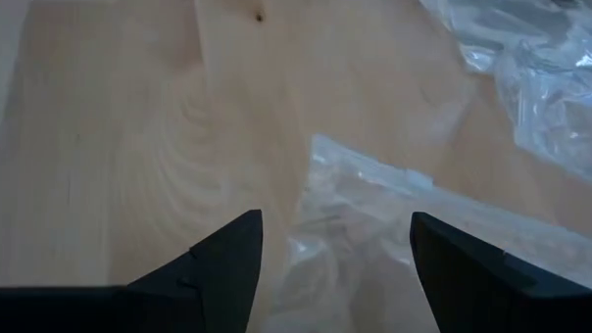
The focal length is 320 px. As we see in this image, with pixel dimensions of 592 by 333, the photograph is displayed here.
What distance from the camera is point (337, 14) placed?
0.221 meters

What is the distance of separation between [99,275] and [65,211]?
0.100ft

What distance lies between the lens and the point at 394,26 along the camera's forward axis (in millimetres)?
227

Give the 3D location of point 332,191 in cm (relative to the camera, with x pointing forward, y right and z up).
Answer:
(15.1, 1.7, -1.2)

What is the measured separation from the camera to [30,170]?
13.0 cm

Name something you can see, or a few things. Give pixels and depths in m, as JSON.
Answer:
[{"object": "small bag", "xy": [359, 237], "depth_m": 0.141}]

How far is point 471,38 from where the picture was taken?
0.238m

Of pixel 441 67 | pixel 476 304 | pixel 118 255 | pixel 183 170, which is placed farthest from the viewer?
pixel 441 67

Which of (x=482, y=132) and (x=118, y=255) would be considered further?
(x=482, y=132)

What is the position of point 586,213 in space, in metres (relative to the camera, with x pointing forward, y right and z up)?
(0.173, 0.163, -0.026)

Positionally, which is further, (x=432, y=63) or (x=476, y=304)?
(x=432, y=63)

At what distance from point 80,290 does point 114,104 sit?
0.138 meters

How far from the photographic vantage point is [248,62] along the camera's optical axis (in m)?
0.183

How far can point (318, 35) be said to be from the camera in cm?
20.6

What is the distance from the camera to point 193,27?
18.8cm

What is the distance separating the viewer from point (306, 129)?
0.166 m

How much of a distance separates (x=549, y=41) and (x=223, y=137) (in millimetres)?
279

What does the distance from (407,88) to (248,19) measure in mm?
108
